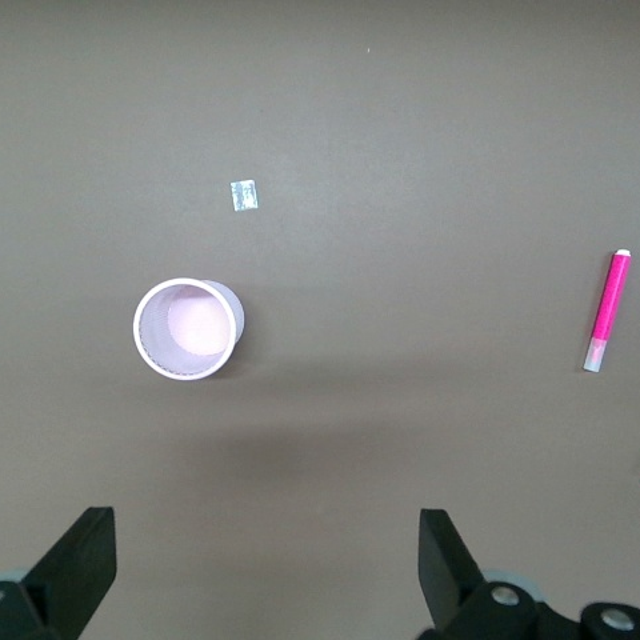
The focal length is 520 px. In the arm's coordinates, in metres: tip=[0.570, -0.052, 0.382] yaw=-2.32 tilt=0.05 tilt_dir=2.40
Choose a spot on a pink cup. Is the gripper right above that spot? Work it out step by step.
Pink cup: pixel (187, 331)
Where the gripper would land: (291, 335)
Offset right in the picture ~ -0.104 m
Offset up in the picture ~ 0.010 m
Picture right, in the arm's axes = (cos(yaw), sin(yaw)) = (cos(-2.32), sin(-2.32)) = (-0.681, -0.732)
Picture up, in the arm's axes = (-sin(yaw), cos(yaw)) = (0.732, -0.681)
Move = offset right * picture right + offset up * picture up = -0.104 * (-0.681, -0.732) + 0.010 * (0.732, -0.681) = (0.078, 0.069) m
New position = tip + move = (0.570, -0.052) + (0.078, 0.069) = (0.648, 0.017) m
Length of the move = sqrt(0.078**2 + 0.069**2) = 0.104 m
Lined up (within 0.02 m)? 0.104 >= 0.02, so no
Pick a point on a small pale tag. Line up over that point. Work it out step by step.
Small pale tag: pixel (244, 196)
Where the gripper would land: (291, 335)
Offset right in the picture ~ -0.044 m
Offset up in the picture ~ 0.143 m
Picture right, in the arm's axes = (cos(yaw), sin(yaw)) = (cos(-2.32), sin(-2.32)) = (-0.681, -0.732)
Picture up, in the arm's axes = (-sin(yaw), cos(yaw)) = (0.732, -0.681)
Move = offset right * picture right + offset up * picture up = -0.044 * (-0.681, -0.732) + 0.143 * (0.732, -0.681) = (0.135, -0.065) m
New position = tip + move = (0.570, -0.052) + (0.135, -0.065) = (0.705, -0.117) m
Length of the move = sqrt(0.135**2 + (-0.065)**2) = 0.150 m
Lined up to begin with (within 0.02 m)? 0.150 >= 0.02, so no
